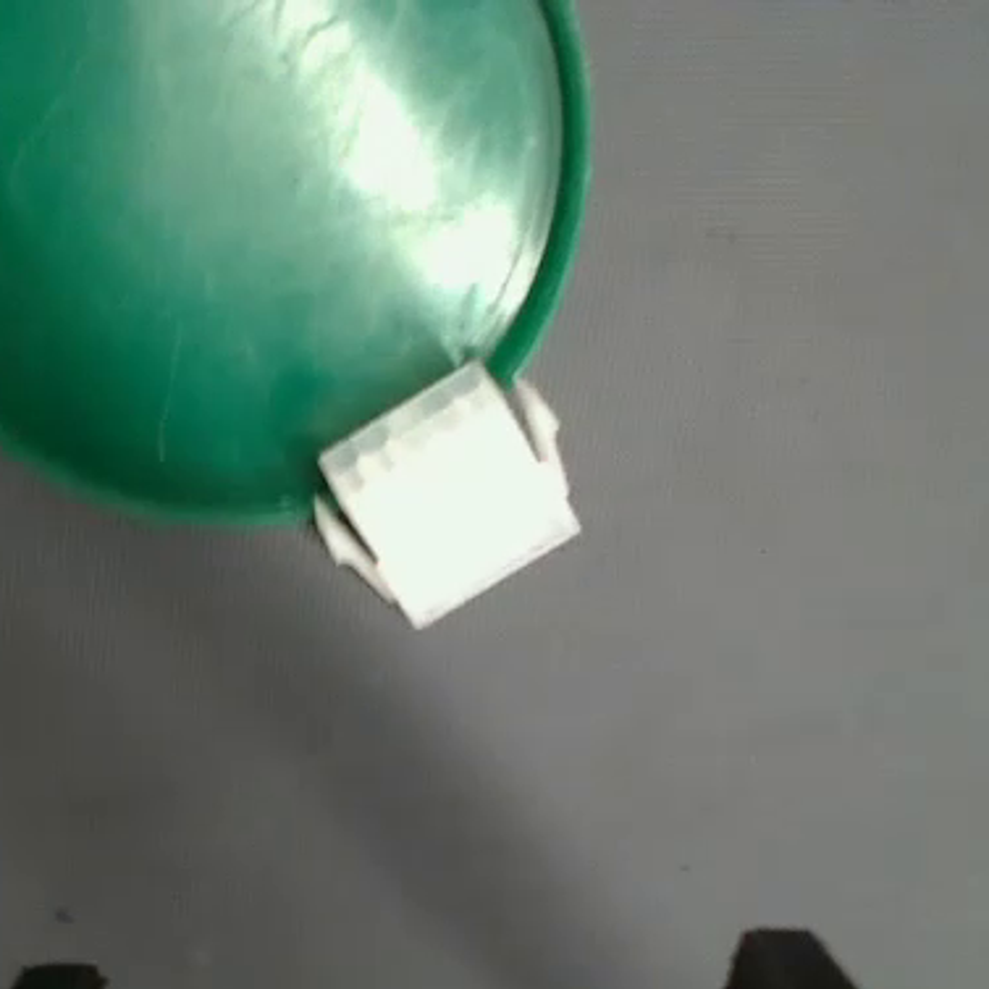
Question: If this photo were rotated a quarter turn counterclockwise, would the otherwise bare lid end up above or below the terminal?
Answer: below

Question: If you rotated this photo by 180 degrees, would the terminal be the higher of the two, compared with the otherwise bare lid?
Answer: yes

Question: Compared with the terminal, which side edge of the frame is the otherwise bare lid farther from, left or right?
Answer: right

